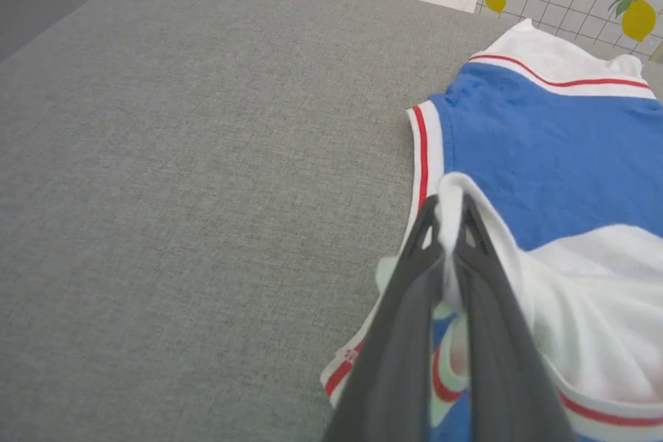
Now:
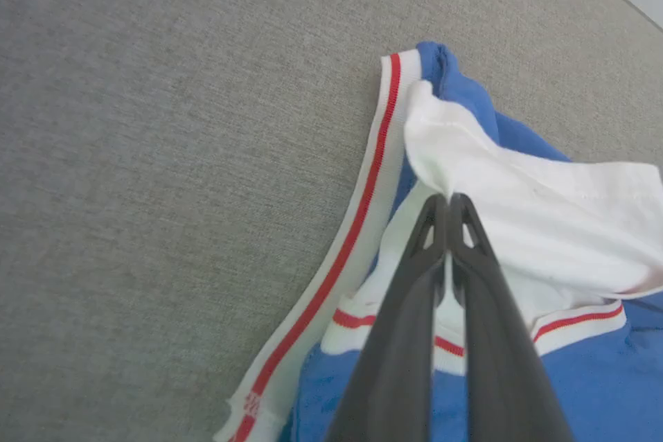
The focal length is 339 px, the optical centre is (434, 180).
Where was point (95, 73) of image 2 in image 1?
[244, 249]
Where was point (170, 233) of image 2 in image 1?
[304, 373]
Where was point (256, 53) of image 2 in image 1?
[354, 208]
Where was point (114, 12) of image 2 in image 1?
[254, 200]
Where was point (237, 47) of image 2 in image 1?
[340, 206]
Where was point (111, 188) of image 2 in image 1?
[260, 339]
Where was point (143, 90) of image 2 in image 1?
[277, 255]
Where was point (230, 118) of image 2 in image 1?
[340, 265]
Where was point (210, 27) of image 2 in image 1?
[319, 196]
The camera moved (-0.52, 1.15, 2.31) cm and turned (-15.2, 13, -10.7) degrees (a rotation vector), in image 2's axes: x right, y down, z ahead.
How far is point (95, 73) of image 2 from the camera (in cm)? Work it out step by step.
In image 1: (244, 249)
Lens distortion: too large to triangulate
Depth ≈ 12.5 cm
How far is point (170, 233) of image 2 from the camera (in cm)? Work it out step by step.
In image 1: (304, 373)
Lens distortion: small
With the camera's turn undone = (304, 373) rotated by (15.2, -13, 10.7) degrees = (198, 250)
Disparity in x = 198 - 170 = 28 px
Pixels from centre = 198 - 434 = -236 px
Depth = (focal length · move right - pixels from centre · move ahead) / disparity = (339 · (-0.52) - (-236) · 2.31) / 28 = (-176.28 - (-545.16)) / 28 = 368.88 / 28 = 13.2 cm
